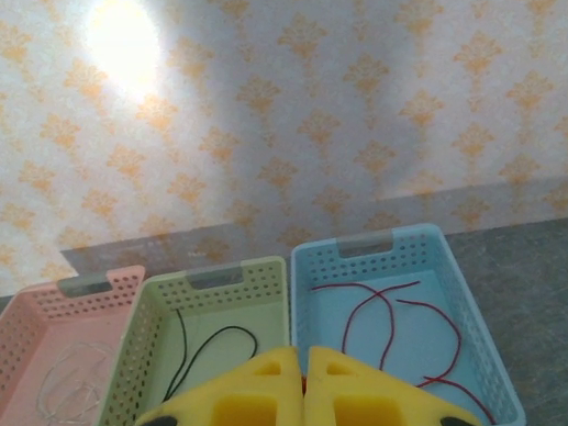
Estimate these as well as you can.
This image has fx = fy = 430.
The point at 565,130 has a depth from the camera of 58cm.
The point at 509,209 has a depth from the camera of 66cm.
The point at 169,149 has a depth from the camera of 62cm.
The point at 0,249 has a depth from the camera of 75cm.
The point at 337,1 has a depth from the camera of 50cm.
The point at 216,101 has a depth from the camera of 58cm.
